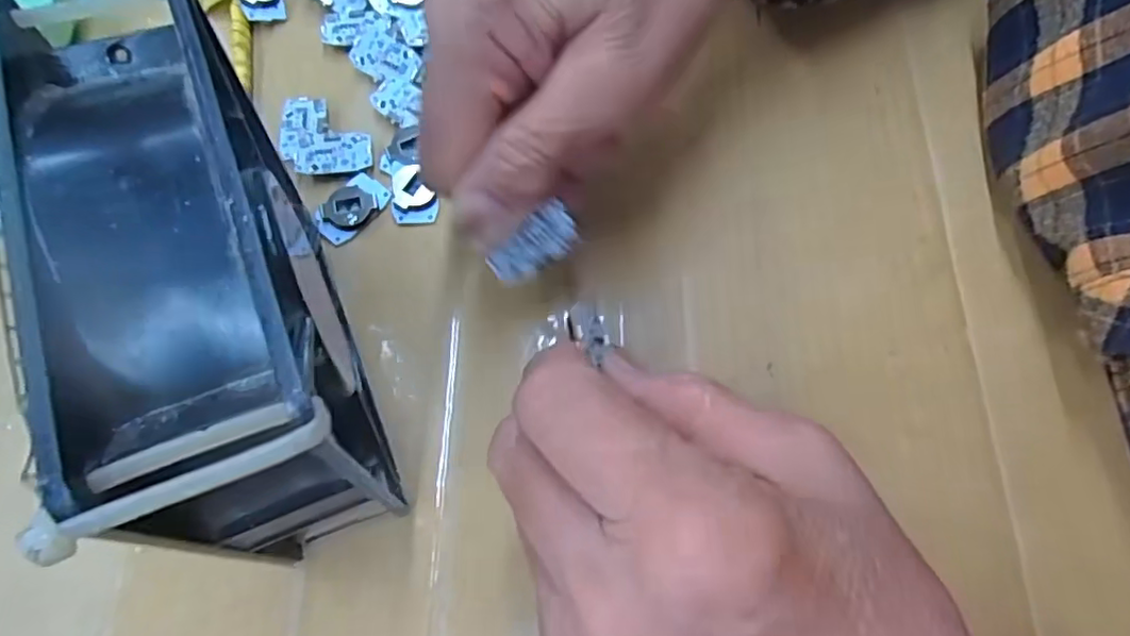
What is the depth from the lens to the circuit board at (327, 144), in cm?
25.5
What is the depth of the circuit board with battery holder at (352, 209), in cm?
24.4
